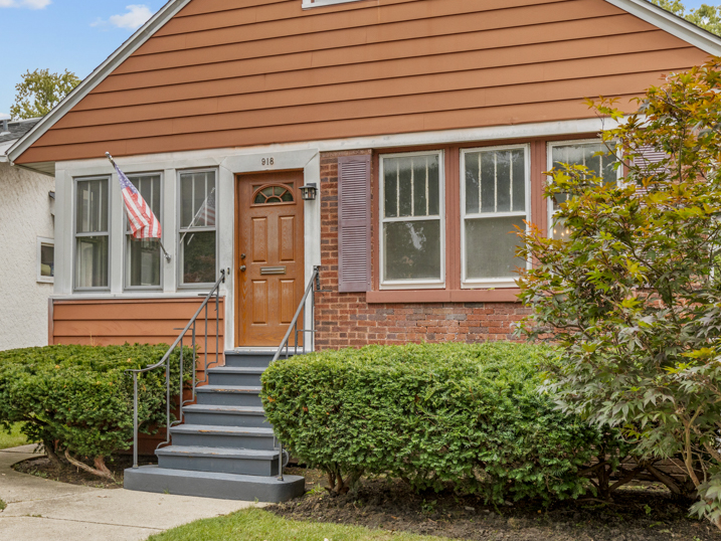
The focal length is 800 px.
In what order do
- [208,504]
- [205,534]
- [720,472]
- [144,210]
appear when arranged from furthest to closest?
[144,210] > [208,504] > [205,534] > [720,472]

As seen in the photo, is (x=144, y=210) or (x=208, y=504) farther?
(x=144, y=210)

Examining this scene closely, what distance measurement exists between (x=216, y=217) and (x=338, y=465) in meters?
3.78

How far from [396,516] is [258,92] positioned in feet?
16.5

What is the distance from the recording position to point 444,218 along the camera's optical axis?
8237 millimetres

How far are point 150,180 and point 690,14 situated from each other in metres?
23.4

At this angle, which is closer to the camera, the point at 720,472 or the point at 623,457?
the point at 720,472

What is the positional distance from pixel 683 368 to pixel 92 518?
4.61 m

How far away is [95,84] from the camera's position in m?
9.58

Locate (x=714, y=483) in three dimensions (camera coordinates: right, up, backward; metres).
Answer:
(1.59, -0.95, -3.70)

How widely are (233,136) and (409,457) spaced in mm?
4648

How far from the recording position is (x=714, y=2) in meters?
26.4

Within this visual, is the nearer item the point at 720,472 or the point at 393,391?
the point at 720,472

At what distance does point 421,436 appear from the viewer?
578 cm

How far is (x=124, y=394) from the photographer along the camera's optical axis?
7492 millimetres

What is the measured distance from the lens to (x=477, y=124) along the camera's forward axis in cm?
805

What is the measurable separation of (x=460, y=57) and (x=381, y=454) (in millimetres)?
4289

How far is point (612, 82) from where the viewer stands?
7708 mm

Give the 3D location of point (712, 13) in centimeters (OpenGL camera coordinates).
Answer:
(1178, 861, -2659)

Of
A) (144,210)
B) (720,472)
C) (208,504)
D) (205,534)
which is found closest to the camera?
(720,472)

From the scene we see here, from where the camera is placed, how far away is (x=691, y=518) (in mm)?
5814

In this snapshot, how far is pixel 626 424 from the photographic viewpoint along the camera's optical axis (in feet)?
15.8

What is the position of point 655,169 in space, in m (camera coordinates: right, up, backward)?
(1.63, 0.56, -4.44)
